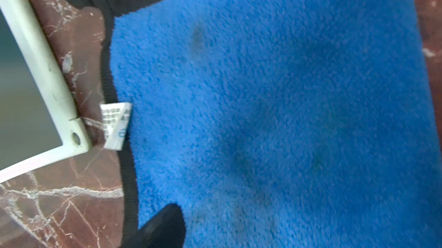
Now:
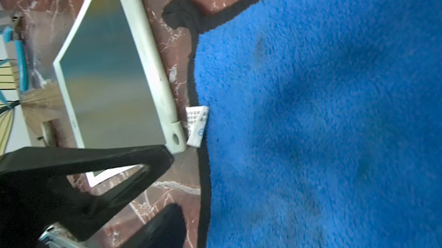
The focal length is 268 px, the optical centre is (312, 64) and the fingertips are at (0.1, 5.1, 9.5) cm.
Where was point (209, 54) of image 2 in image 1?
[131, 41]
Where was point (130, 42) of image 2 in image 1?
[2, 22]
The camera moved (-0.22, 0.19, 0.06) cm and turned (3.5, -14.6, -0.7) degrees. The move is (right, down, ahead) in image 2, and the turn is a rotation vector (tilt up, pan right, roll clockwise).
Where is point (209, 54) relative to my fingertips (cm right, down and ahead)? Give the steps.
Same point in image 1: (131, 41)
Lens distortion: small
With the camera's turn undone = (131, 41) rotated by (-3.5, 14.6, 0.7) degrees = (218, 58)
Shift in x = 218 - 209 = 9 px, too small to triangulate
Estimated depth ≈ 14.6 cm
Right of the camera = (x - centre x) * depth / focal length = (209 - 312) * 14.6 / 268 = -5.6 cm
Down from the camera = (y - centre y) * depth / focal length = (54 - 64) * 14.6 / 268 = -0.5 cm
From the fingertips = (right, down, depth) - fingertips = (-5.6, -0.5, 14.6) - (0.1, 5.1, 9.5) = (-5.7, -5.6, 5.1) cm
Between the fingers? no
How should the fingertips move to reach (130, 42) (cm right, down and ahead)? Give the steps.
Same point in image 1: (2, 22)
Lens distortion: small
With the camera's turn undone = (2, 22) rotated by (-3.5, 14.6, 0.7) degrees = (129, 43)
Shift in x = 129 - 130 = -1 px, too small to triangulate
Estimated depth ≈ 20.9 cm
Right of the camera = (x - centre x) * depth / focal length = (130 - 312) * 20.9 / 268 = -14.2 cm
Down from the camera = (y - centre y) * depth / focal length = (42 - 64) * 20.9 / 268 = -1.7 cm
From the fingertips = (right, down, depth) - fingertips = (-14.2, -1.7, 20.9) - (0.1, 5.1, 9.5) = (-14.3, -6.8, 11.4) cm
Between the fingers? no
